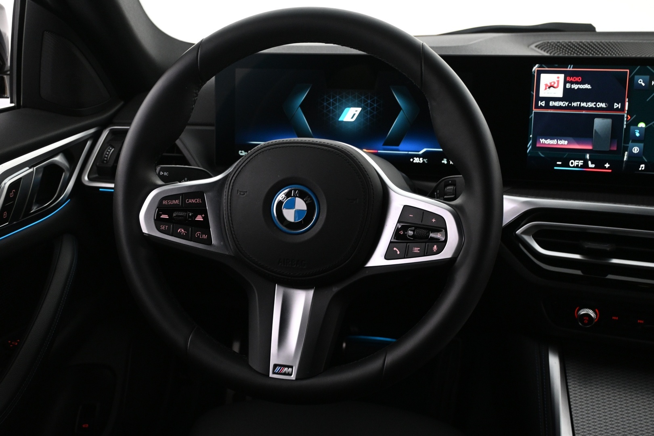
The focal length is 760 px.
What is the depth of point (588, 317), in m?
0.837
